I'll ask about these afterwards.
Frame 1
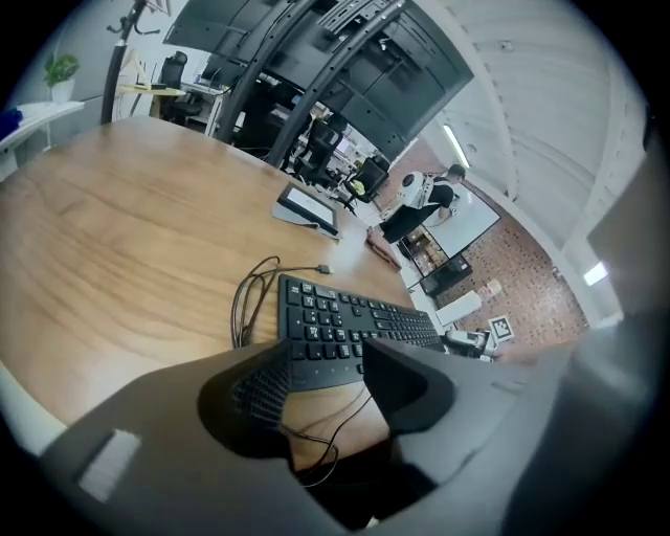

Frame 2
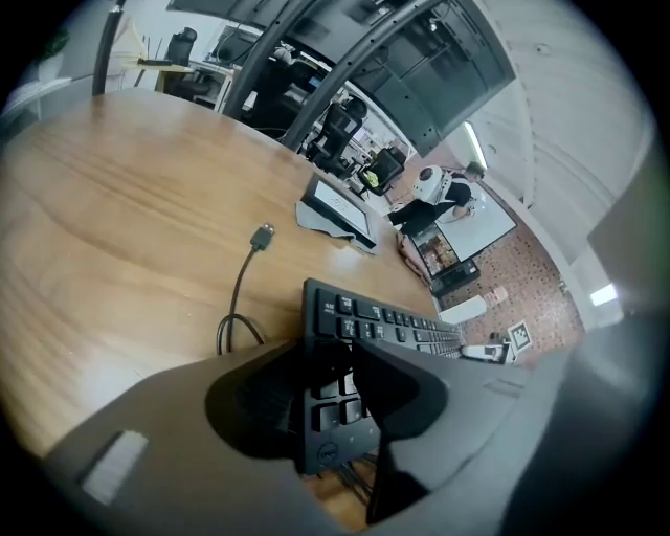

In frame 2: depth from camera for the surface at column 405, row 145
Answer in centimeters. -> 250
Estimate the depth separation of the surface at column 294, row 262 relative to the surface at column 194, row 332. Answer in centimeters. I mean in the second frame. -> 8
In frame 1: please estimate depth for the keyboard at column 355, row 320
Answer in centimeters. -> 21
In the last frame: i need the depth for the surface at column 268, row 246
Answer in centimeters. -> 15
